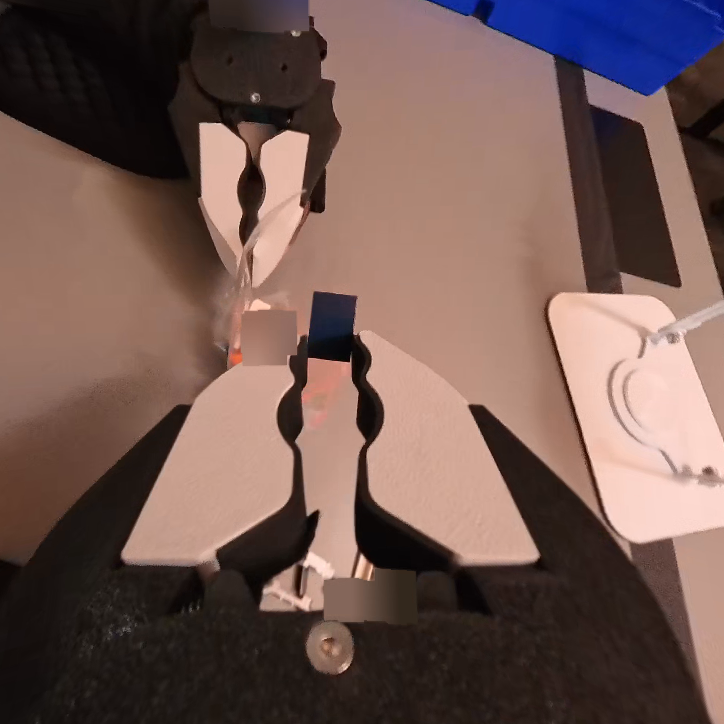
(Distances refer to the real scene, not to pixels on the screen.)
> Compute the norm of the vector from the spot at column 629, row 236 to the spot at column 580, row 559.
That's roughly 52.7 centimetres.
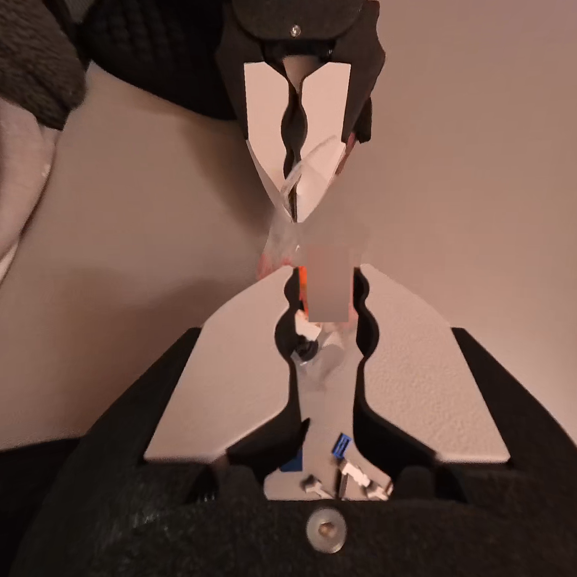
> Compute the norm of the vector from the spot at column 62, row 103 to the spot at column 101, row 52.
That's roughly 5.8 centimetres.
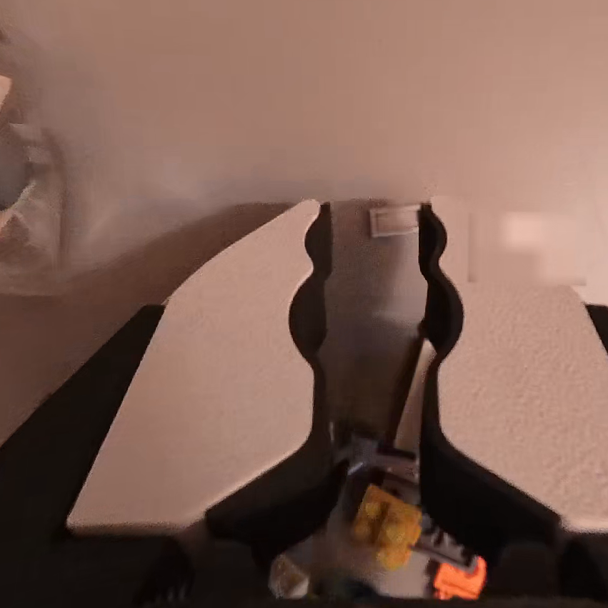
> Compute the norm of the vector from the spot at column 36, row 536 to the spot at column 436, row 293.
That's roughly 6.7 centimetres.
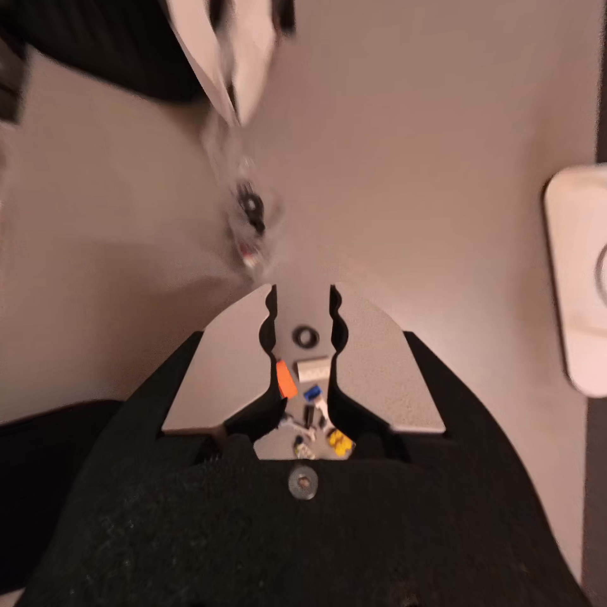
> Compute the norm of the vector from the spot at column 309, row 5 to the spot at column 142, row 211.
That's roughly 26.0 centimetres.
